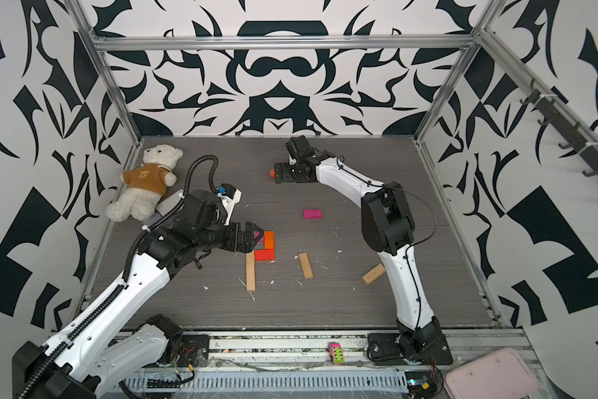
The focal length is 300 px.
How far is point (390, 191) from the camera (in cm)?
62.0
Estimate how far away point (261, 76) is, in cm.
107.2
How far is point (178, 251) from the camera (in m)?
0.518
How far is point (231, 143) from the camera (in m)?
1.261
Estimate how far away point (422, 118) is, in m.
1.218
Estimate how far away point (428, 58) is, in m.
1.016
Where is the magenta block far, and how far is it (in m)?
(308, 213), 1.000 m
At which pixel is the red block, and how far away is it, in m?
(267, 254), 0.913 m
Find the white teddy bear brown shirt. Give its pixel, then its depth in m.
(146, 183), 0.996 m
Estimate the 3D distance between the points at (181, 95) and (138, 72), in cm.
16.5
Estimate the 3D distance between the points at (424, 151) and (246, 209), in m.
0.797
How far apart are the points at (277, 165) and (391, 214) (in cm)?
41.3
